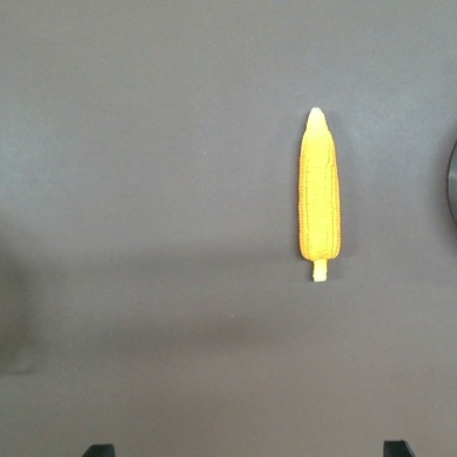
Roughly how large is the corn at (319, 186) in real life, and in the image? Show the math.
True size ≈ 20.7 cm
Opposite edges: (319, 108), (319, 281)
Apparent size = 281 - 108 = 173 px
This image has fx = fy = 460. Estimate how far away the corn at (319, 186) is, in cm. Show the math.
Distance = focal length * true size / apparent size = 460 * 20.7 / 173 = 55.0 cm
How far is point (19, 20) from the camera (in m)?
0.55
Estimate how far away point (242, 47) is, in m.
0.54
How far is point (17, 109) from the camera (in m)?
0.57
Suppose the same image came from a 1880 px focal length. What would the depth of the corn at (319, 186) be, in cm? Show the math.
Distance = focal length * true size / apparent size = 1880 * 20.7 / 173 = 224.9 cm
